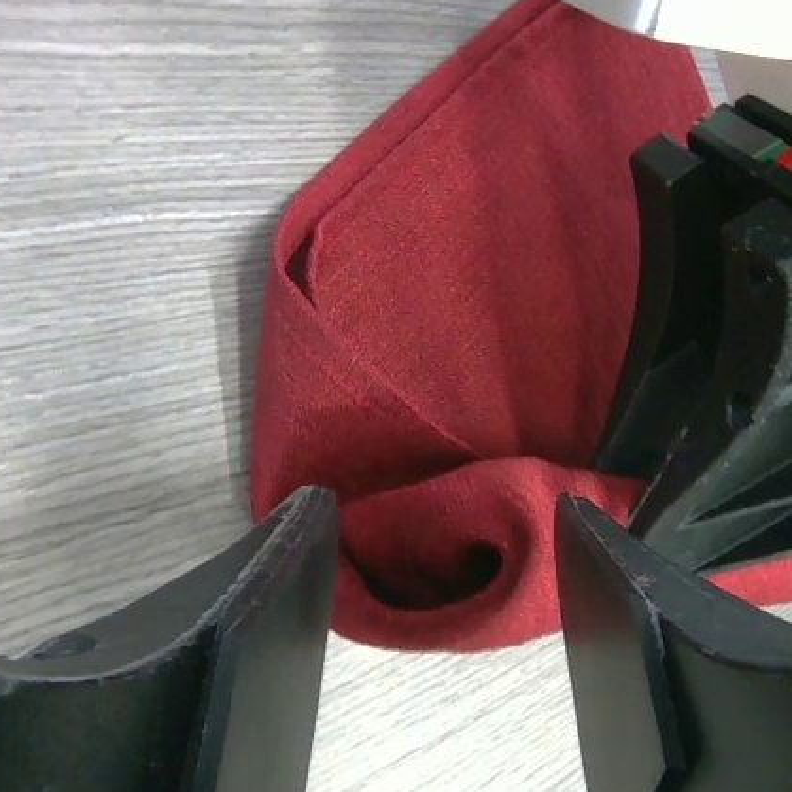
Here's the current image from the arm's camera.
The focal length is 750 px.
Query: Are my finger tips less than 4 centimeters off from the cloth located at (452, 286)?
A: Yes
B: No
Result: B
